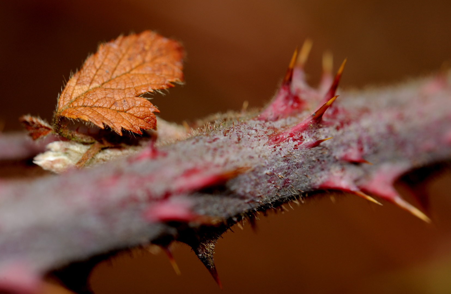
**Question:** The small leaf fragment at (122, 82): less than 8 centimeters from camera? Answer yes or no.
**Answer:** Yes

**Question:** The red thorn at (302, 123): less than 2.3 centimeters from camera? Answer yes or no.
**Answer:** No

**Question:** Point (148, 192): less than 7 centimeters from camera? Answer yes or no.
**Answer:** Yes

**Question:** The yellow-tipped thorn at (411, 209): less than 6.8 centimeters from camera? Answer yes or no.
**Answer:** Yes

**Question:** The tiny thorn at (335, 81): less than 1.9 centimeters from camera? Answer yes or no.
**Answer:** No

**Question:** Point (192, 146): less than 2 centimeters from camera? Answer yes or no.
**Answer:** No

